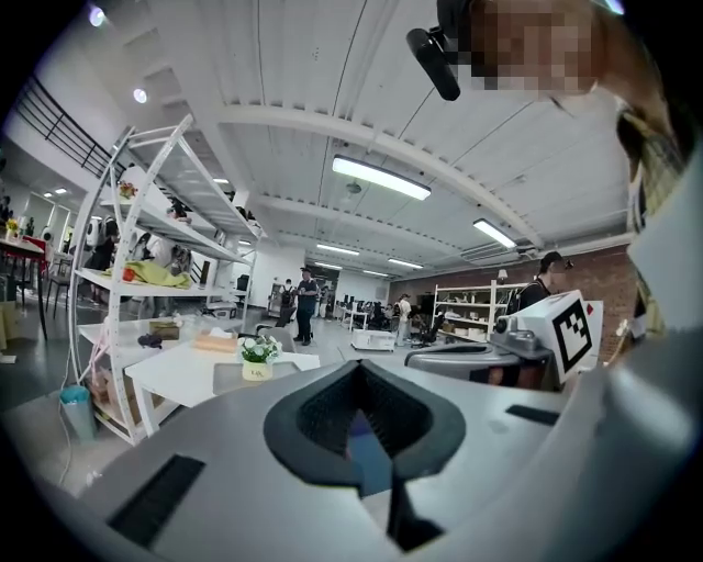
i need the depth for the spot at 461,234 3.44 m
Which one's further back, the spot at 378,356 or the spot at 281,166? The spot at 378,356
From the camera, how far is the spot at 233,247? 2.32 m
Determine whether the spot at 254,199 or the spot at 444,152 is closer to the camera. The spot at 444,152
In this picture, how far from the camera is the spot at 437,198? 2.47 m
